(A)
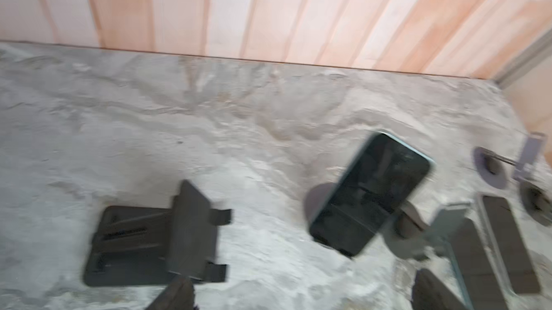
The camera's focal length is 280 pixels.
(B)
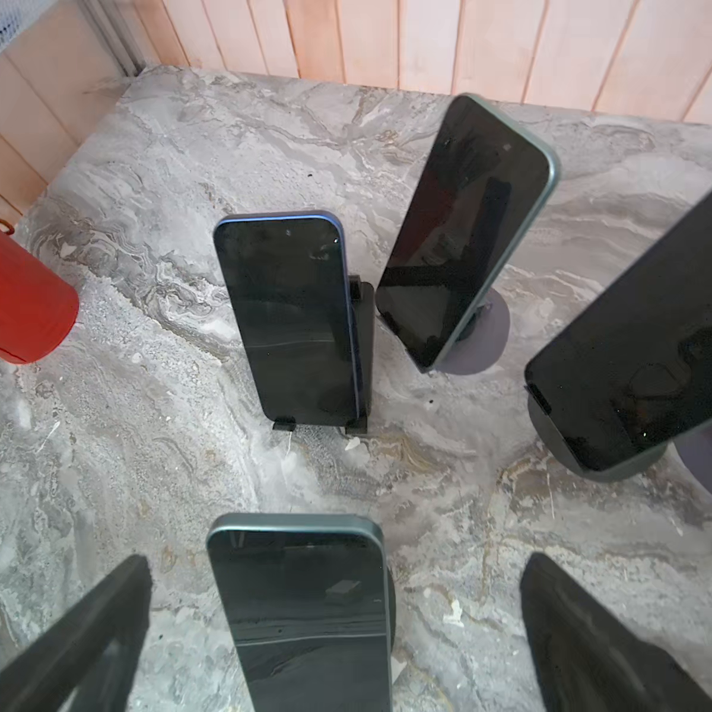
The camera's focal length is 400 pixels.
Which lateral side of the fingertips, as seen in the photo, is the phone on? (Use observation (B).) Right.
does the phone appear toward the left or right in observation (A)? Right.
